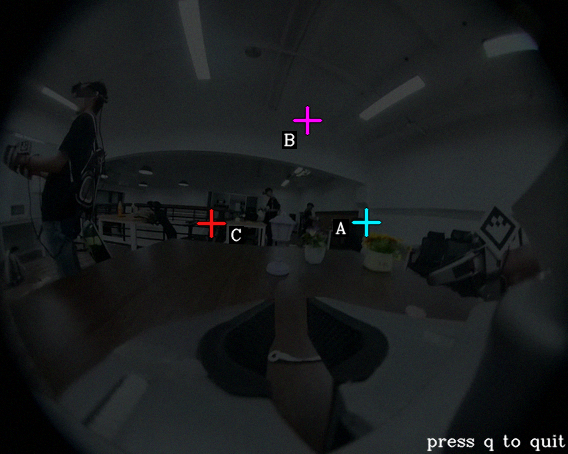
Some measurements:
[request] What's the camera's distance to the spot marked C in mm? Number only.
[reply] 2843
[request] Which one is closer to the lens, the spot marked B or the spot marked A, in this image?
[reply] spot marked B
